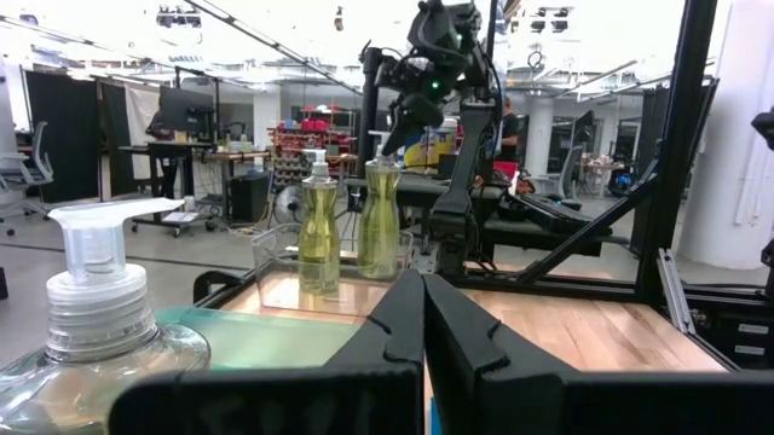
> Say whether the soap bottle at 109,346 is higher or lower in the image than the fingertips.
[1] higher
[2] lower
2
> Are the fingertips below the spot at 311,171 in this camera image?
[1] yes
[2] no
1
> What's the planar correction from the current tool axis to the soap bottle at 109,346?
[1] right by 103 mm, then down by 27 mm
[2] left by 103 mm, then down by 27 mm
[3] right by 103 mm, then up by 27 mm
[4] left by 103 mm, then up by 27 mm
2
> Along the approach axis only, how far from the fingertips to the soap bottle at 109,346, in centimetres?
0.9 cm
